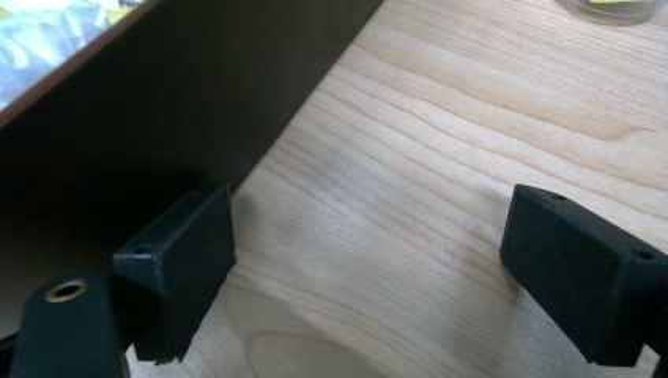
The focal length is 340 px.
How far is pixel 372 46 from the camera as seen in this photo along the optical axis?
0.465ft

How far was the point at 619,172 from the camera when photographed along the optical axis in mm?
113

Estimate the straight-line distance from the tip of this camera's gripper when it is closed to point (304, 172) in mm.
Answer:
22

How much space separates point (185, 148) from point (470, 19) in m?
0.13

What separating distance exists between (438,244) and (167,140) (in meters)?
0.08

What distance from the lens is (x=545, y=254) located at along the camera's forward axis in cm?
7.6

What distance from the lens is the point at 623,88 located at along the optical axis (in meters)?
0.13

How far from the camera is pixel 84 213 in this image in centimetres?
6.3

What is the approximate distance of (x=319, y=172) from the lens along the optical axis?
114 millimetres

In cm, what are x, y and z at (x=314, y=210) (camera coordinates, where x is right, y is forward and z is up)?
(-0.6, 10.8, -0.7)

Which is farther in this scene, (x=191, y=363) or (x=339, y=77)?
(x=339, y=77)

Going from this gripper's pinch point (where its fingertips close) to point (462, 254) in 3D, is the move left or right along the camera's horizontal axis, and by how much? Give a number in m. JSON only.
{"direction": "right", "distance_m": 0.029}

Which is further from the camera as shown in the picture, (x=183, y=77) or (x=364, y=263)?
(x=364, y=263)

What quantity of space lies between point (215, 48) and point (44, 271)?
54 millimetres

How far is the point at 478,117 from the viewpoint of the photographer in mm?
124

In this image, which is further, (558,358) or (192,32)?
(558,358)

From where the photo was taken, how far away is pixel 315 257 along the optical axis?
0.10m

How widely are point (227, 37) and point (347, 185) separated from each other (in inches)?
2.21

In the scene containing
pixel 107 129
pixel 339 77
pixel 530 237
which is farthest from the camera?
pixel 339 77

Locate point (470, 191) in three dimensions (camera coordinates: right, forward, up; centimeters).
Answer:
(4.4, 11.0, -0.1)

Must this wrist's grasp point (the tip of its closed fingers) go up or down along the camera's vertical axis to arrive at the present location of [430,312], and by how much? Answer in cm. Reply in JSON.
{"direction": "down", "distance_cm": 2.7}

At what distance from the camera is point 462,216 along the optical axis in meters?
0.11

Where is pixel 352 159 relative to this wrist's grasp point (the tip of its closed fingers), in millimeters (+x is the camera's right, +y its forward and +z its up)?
(-3, 4, 16)

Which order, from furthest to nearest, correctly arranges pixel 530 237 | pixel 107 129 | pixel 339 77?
1. pixel 339 77
2. pixel 530 237
3. pixel 107 129

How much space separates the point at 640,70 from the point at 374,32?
10.6 cm

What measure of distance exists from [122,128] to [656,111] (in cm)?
16.9

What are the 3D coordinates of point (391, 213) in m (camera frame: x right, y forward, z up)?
(0.018, 0.107, -0.008)
